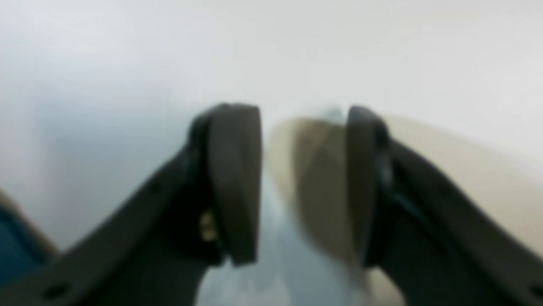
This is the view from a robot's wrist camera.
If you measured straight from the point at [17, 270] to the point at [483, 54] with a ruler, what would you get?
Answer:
~17.5 centimeters
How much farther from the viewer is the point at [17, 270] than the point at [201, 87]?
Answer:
~2.3 centimeters
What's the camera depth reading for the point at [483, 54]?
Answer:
~10.3 centimeters
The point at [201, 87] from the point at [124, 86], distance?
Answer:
~2.7 centimeters
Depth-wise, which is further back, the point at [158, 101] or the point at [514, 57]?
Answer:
the point at [158, 101]
